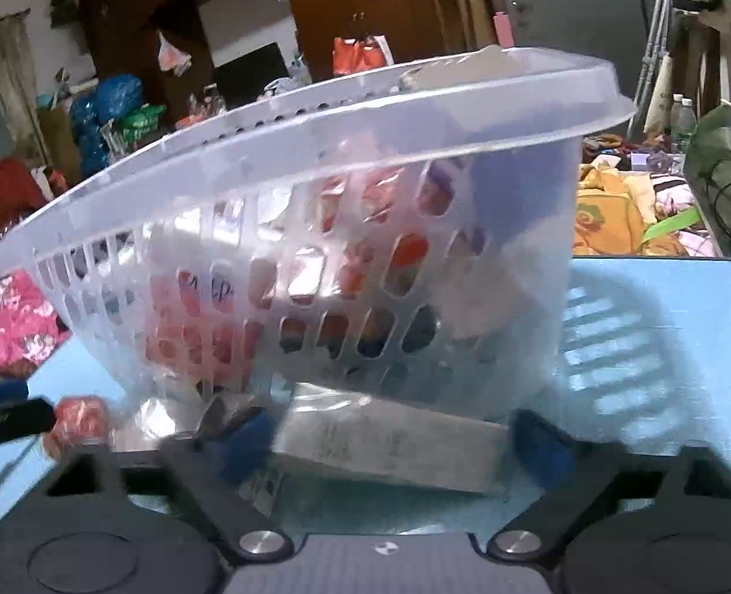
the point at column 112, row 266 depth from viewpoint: 14.6 cm.
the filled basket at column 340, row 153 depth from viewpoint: 10.2 cm.
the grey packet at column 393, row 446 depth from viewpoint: 11.7 cm.
